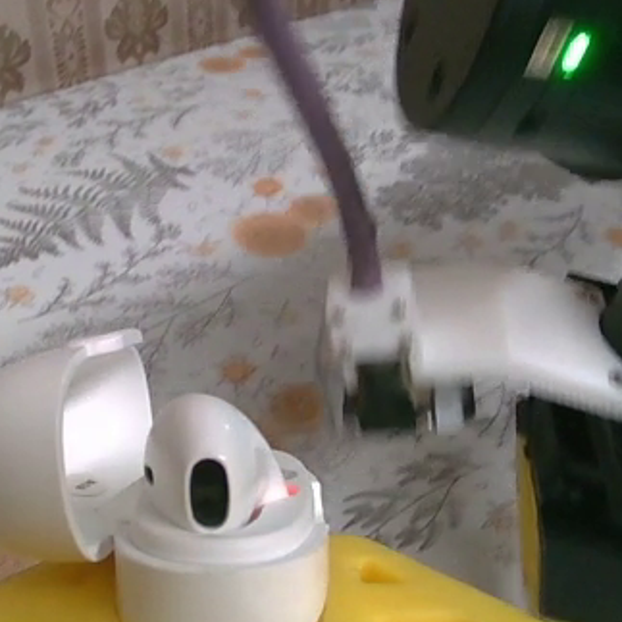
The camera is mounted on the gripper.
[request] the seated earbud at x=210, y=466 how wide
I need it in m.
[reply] I'd put it at 0.012 m.
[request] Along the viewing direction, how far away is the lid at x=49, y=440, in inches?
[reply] The depth is 2.6 in.
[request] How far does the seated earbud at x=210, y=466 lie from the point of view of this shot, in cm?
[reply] It's 6.7 cm away.
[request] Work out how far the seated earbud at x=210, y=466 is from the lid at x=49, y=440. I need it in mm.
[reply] approx 15 mm
